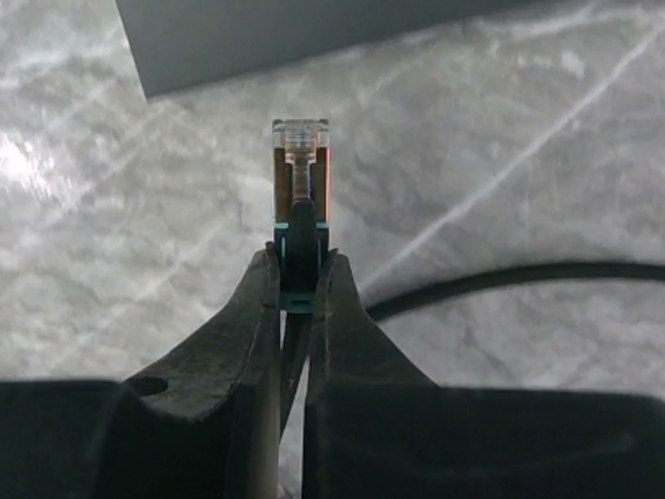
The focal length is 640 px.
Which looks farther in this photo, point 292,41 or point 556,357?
point 556,357

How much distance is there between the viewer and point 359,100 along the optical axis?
0.602 feet

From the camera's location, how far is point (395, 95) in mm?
184

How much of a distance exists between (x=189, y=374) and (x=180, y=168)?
0.11 metres

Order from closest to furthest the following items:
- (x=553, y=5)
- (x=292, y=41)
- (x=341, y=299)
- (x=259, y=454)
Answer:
(x=259, y=454), (x=341, y=299), (x=292, y=41), (x=553, y=5)

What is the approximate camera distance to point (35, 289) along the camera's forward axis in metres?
0.19

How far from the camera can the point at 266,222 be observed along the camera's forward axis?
0.631 feet

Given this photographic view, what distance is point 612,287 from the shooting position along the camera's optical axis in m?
0.21

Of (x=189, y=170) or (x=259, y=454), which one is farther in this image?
(x=189, y=170)

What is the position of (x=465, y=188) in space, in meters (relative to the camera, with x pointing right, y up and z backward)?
(0.041, 0.019, -0.196)

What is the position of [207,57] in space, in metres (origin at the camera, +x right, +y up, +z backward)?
(-0.030, 0.046, -0.151)

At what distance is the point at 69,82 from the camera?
6.80 inches

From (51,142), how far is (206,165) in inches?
1.72

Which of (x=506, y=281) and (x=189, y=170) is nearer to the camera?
(x=189, y=170)

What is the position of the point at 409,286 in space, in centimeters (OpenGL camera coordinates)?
(2.4, -1.1, -20.4)

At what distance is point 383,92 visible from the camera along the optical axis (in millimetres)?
184

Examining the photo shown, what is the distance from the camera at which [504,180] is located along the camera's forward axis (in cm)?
19.6

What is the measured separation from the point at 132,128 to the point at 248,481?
136 millimetres

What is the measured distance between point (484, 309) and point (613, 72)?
0.272 ft

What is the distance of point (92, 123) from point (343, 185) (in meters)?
0.07

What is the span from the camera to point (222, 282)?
197 millimetres

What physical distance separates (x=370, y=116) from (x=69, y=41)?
87mm

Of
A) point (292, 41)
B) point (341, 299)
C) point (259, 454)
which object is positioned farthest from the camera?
point (292, 41)
